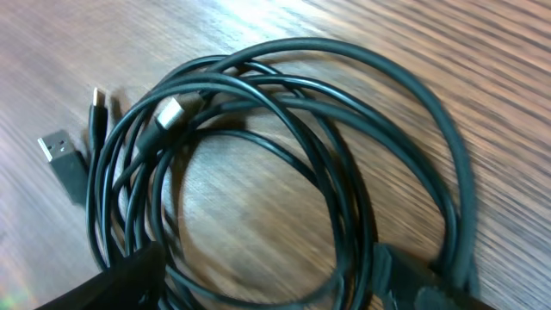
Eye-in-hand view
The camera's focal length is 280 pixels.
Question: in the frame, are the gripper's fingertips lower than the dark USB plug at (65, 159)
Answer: yes

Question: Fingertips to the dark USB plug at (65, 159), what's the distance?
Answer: 4.8 in

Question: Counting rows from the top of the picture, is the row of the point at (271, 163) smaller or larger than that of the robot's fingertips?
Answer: smaller

